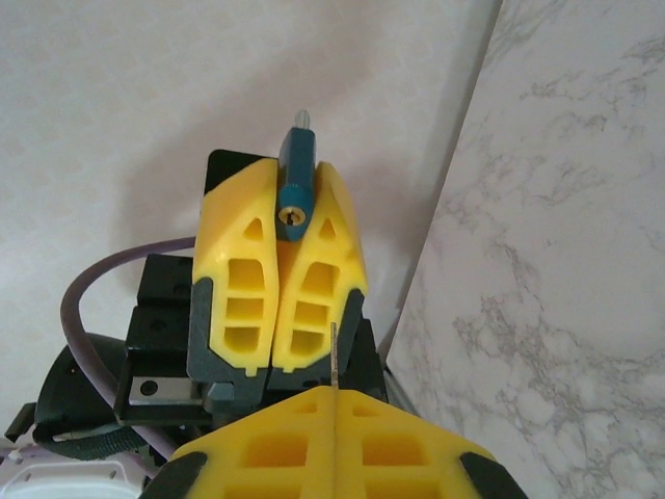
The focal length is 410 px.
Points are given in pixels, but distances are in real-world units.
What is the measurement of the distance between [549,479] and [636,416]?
79 mm

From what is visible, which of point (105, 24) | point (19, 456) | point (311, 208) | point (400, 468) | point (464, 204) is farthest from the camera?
point (105, 24)

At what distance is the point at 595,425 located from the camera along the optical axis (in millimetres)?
248

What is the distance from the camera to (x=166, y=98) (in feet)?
1.973

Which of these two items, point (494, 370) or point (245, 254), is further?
point (494, 370)

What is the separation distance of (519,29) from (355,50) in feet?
0.784

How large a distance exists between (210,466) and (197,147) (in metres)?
0.616

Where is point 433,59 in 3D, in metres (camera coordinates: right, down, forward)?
(0.164, -0.312, 0.657)

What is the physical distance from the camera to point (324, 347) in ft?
0.431

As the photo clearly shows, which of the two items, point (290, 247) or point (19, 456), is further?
point (19, 456)

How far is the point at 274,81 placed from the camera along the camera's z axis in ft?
2.041

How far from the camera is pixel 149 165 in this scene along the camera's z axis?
0.608 meters

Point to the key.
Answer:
[335,353]

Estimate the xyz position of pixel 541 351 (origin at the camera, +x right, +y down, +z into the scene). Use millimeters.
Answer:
(160, 75, 310)

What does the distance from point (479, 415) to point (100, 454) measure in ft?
0.972

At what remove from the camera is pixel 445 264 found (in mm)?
518

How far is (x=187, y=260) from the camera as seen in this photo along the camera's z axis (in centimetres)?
17.9

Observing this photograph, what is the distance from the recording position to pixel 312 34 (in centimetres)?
62.3
